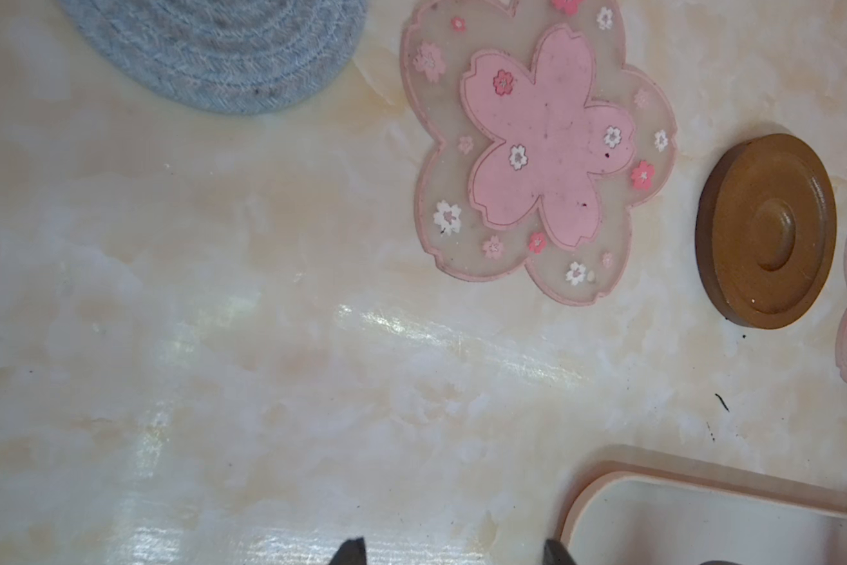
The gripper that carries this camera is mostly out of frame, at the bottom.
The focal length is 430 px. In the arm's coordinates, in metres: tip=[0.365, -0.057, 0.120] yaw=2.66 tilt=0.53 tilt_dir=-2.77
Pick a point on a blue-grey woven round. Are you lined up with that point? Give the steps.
Blue-grey woven round: at (227, 19)
Going straight down, the gripper lands at: (369, 414)
Offset right in the image ≈ -0.050 m
Offset up in the image ≈ 0.146 m
Image right, in the arm's axes = (cos(yaw), sin(yaw)) = (cos(2.66), sin(2.66)) = (-0.886, 0.463)
Image up, in the arm's axes = (-sin(yaw), cos(yaw)) = (-0.463, -0.886)
Move = offset right × image right + offset up × image up = -0.050 × (-0.886, 0.463) + 0.146 × (-0.463, -0.886) = (-0.023, -0.153) m
New position = tip + move = (0.365, -0.057) + (-0.023, -0.153) = (0.342, -0.210) m
Length of the move = √((-0.023)² + (-0.153)²) = 0.155 m
Lined up (within 0.02 m)? 0.155 ≥ 0.02, so no
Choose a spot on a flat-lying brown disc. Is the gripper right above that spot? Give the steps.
Flat-lying brown disc: at (764, 236)
Going straight down, the gripper lands at: (369, 414)
Offset right in the image ≈ 0.242 m
Offset up in the image ≈ 0.080 m
Image right, in the arm's axes = (cos(yaw), sin(yaw)) = (cos(2.66), sin(2.66)) = (-0.886, 0.463)
Image up, in the arm's axes = (-sin(yaw), cos(yaw)) = (-0.463, -0.886)
Move = offset right × image right + offset up × image up = 0.242 × (-0.886, 0.463) + 0.080 × (-0.463, -0.886) = (-0.251, 0.041) m
New position = tip + move = (0.365, -0.057) + (-0.251, 0.041) = (0.114, -0.016) m
Length of the move = √((-0.251)² + 0.041²) = 0.254 m
Lined up (within 0.02 m)? 0.254 ≥ 0.02, so no
